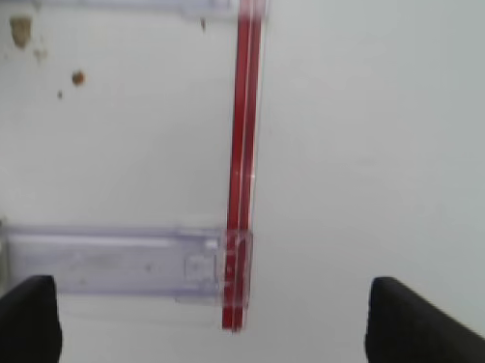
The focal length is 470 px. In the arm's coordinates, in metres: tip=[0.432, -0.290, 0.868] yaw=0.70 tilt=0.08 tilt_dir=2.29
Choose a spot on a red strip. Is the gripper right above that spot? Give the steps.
Red strip: at (241, 159)
Spot straight below the gripper: (212, 187)
Error right in the picture ≈ 0.014 m
Error up in the picture ≈ 0.013 m
Picture right, in the arm's axes = (cos(yaw), sin(yaw)) = (cos(0.70), sin(0.70)) = (0.765, 0.644)
Picture up, in the arm's axes = (-sin(yaw), cos(yaw)) = (-0.644, 0.765)
Move = error right × picture right + error up × picture up = 0.014 × (0.765, 0.644) + 0.013 × (-0.644, 0.765) = (0.002, 0.019) m
Goal = tip + move = (0.432, -0.290) + (0.002, 0.019) = (0.434, -0.271) m
Length of the move = √(0.002² + 0.019²) = 0.019 m
Lined up (within 0.02 m)? 0.019 < 0.02, so yes
